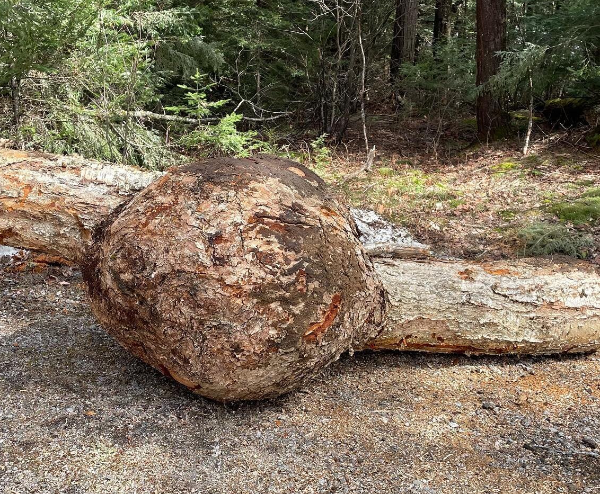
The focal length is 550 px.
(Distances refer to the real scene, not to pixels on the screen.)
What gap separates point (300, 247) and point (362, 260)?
59 cm

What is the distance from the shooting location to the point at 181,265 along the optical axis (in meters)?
2.85

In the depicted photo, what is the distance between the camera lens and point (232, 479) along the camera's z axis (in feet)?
8.58

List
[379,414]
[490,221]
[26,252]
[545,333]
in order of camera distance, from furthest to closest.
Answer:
[490,221] > [26,252] > [545,333] > [379,414]

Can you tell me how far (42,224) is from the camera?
443cm

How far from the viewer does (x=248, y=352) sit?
2.86 meters

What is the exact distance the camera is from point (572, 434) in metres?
3.06

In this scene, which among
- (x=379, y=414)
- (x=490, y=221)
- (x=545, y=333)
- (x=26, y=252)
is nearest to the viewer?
(x=379, y=414)

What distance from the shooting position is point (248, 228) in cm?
290

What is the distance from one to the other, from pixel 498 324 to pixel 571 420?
2.51ft

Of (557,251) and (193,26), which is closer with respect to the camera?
(557,251)

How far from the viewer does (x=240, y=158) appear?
131 inches

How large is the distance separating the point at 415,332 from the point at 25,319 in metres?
2.96

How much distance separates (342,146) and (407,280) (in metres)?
5.96

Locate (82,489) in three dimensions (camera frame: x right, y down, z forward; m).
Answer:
(-1.00, 1.11, 2.49)

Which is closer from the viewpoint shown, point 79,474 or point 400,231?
point 79,474

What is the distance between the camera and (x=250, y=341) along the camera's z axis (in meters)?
2.85

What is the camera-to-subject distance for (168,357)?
9.81 ft

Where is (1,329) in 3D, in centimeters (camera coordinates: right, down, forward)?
(-223, 62, 402)

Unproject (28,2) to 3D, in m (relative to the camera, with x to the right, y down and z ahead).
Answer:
(-2.68, -2.42, 5.26)

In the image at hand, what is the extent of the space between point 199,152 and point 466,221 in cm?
380

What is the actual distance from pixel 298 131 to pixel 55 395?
760 cm

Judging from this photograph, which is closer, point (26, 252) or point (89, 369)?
point (89, 369)
